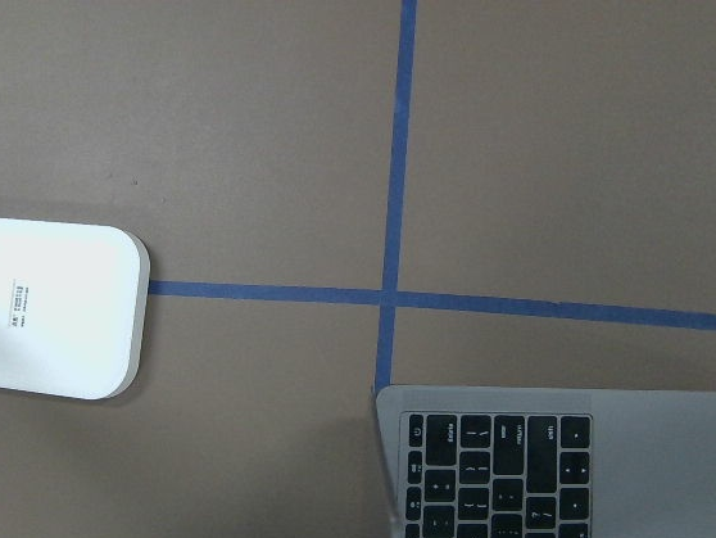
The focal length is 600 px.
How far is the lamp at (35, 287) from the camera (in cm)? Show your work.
Physical span ≈ 12.0 cm
Opposite edges: (26, 391), (42, 221)
Span in the image = √((42 - 26)² + (391 - 221)²) = 171 px
Depth = focal length · physical span / span in the image = 600 · 12.0 / 171 = 42.1 cm
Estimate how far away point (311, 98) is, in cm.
40.6
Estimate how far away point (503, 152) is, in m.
0.38
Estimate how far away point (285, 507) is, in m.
0.39
